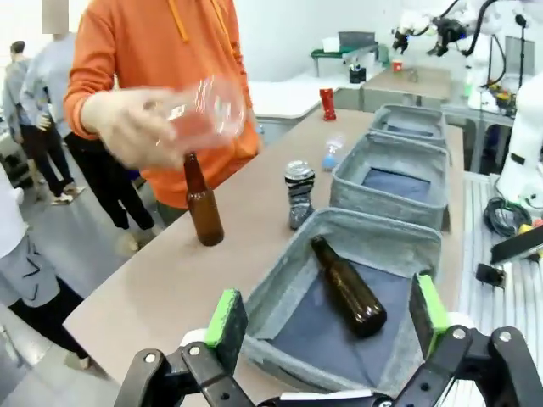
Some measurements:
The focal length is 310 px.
What's the grasp width for the brown bottle near (362,311)?
Options: 1.6 centimetres | 2.9 centimetres | 8.9 centimetres | 5.0 centimetres
5.0 centimetres

